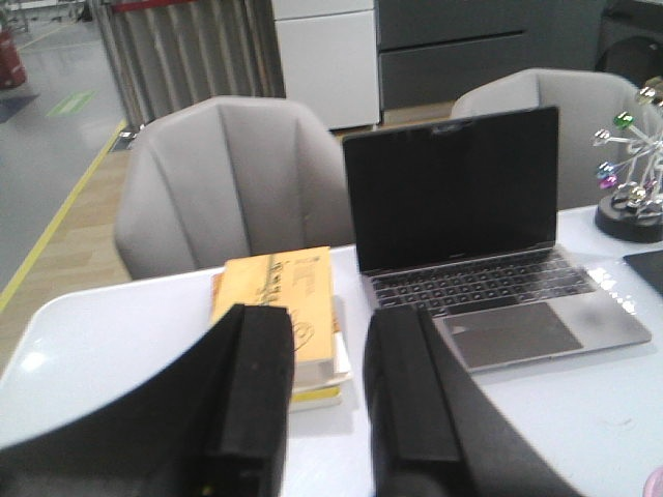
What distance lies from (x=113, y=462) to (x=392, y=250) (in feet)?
2.228

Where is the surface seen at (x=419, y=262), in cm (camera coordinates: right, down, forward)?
(12.7, 5.4, 74.4)

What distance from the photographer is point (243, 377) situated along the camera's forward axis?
8.9 cm

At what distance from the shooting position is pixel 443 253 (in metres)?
0.744

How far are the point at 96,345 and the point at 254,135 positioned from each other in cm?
51.3

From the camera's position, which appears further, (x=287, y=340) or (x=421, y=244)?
(x=421, y=244)

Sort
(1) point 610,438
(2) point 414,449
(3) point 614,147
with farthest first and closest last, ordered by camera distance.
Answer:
(3) point 614,147, (1) point 610,438, (2) point 414,449

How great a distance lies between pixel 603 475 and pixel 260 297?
39.6 centimetres

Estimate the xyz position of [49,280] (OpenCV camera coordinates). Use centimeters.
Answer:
(-122.8, 23.7, 222.2)

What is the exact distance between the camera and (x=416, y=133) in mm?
670

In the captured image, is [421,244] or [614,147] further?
[614,147]

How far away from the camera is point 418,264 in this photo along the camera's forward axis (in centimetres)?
74.4

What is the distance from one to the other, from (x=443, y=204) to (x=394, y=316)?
2.055ft

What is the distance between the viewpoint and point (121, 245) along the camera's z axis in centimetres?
91.7

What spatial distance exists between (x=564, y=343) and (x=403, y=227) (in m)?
0.250

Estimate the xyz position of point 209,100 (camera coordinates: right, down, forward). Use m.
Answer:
(-0.253, -0.257, 1.051)

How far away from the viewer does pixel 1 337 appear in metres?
1.919

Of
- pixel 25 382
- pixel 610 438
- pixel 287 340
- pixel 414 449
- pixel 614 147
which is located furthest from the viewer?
pixel 614 147

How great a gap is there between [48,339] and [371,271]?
1.492 ft

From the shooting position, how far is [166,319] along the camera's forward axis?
0.710 meters

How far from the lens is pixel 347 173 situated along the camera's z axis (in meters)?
0.680

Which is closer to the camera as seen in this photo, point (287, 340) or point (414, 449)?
point (414, 449)

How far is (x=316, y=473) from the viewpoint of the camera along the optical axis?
0.492 meters
